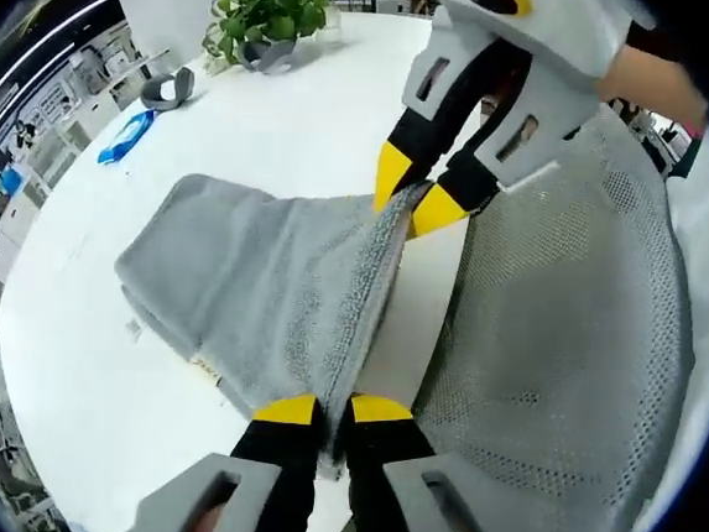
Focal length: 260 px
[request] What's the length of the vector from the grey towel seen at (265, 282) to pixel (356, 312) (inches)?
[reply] Approximately 5.6in.
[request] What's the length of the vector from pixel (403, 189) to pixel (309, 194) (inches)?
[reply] Approximately 6.9in.
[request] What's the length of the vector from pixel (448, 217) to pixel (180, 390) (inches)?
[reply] Approximately 10.5in.
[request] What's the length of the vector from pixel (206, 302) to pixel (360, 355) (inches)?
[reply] Approximately 7.3in.
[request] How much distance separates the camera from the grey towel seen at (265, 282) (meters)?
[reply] Approximately 0.229m.
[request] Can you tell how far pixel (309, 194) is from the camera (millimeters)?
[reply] Approximately 290mm.
